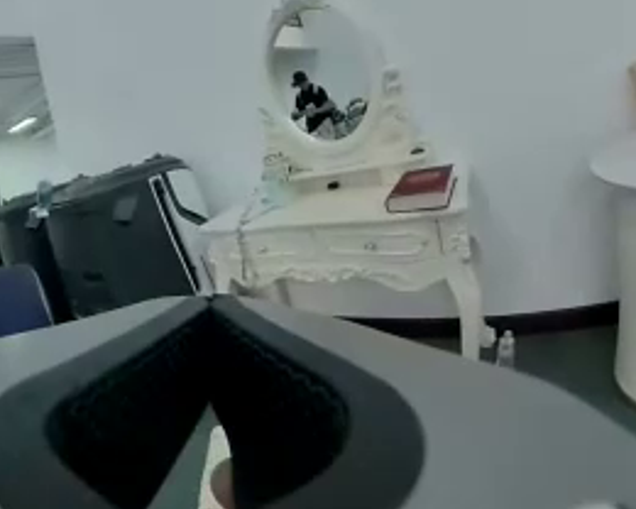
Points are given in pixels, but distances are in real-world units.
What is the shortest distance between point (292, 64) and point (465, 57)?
0.709m

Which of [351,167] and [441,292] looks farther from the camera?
[441,292]

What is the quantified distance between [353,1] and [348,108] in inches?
17.13

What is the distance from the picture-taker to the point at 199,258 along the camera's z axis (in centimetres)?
166.5

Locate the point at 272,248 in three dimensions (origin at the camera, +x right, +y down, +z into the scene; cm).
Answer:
(-16.1, -1.9, 137.1)

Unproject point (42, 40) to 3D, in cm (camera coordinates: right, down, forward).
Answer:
(-203.7, -149.2, 192.9)

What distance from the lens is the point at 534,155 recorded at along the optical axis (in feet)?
4.198

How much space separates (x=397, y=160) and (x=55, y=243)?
4.827ft

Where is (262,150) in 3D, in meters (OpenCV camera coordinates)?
(-0.242, -0.466, 1.643)

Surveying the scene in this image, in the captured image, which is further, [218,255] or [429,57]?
[218,255]

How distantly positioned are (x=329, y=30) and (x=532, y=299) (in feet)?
4.450

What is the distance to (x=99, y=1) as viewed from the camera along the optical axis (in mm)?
1591

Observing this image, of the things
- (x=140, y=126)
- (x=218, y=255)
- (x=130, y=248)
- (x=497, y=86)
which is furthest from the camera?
(x=140, y=126)

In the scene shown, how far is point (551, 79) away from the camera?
44.81 inches

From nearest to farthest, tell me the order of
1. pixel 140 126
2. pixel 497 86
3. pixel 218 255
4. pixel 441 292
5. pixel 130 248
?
pixel 497 86 < pixel 130 248 < pixel 218 255 < pixel 441 292 < pixel 140 126

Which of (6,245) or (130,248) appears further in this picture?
(6,245)

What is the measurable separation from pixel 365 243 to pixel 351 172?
15.72 inches

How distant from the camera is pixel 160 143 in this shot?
186.1cm

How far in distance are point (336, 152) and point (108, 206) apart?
0.945 metres

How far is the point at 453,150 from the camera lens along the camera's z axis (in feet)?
4.485

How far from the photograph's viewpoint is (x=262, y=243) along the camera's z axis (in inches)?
54.02

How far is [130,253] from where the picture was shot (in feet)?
4.485

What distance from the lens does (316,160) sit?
1569mm
